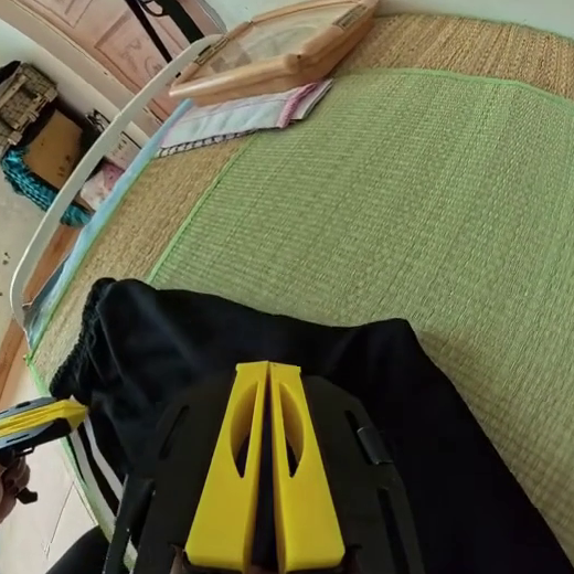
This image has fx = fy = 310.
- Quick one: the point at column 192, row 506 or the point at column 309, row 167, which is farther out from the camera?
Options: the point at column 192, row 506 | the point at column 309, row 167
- the point at column 309, row 167
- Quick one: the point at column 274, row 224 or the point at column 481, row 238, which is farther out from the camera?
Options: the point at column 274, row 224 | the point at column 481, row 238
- the point at column 274, row 224
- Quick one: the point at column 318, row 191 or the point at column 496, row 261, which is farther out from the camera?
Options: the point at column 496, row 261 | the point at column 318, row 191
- the point at column 318, row 191
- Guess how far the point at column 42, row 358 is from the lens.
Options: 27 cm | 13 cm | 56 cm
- 56 cm
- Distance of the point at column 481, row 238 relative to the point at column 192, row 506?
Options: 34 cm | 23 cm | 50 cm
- 34 cm
